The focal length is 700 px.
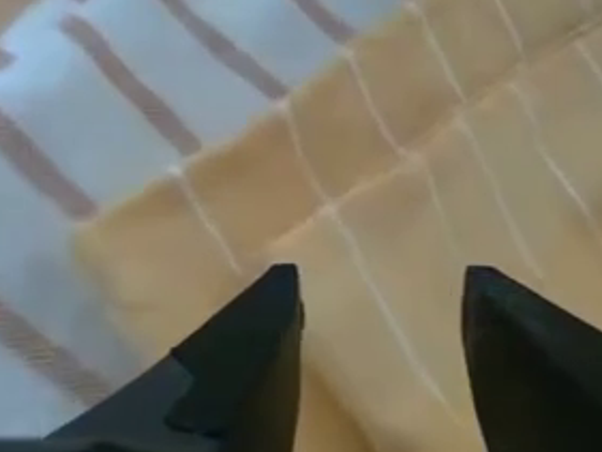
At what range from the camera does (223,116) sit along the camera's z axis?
19.4 cm

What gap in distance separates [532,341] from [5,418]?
128 mm

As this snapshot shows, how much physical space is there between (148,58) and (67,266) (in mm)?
63

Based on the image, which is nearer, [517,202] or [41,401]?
[41,401]

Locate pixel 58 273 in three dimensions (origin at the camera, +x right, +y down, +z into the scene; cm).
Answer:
(-5.9, 1.1, 17.2)

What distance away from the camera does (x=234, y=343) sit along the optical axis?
0.08 metres

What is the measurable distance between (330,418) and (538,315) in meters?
0.10

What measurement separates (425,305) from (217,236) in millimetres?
59

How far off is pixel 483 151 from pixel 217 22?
3.49 inches

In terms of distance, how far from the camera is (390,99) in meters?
0.20

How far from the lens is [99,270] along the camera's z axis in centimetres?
17.3

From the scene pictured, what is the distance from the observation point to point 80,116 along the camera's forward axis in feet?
0.60

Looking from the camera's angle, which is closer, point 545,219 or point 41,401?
point 41,401

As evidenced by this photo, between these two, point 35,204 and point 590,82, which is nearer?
point 35,204

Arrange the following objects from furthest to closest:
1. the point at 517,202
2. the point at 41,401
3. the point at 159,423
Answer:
the point at 517,202
the point at 41,401
the point at 159,423

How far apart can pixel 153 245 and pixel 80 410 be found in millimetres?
42

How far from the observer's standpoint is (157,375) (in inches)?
2.78

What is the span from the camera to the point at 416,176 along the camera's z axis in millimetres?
200

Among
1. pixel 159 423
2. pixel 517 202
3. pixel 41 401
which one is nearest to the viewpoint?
pixel 159 423

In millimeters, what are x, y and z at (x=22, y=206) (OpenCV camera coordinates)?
(-69, -5, 173)

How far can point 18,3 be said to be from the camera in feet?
0.64

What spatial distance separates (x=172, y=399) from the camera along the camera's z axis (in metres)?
0.07

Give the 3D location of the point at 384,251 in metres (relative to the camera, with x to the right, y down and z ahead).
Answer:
(0.023, 0.007, 0.191)
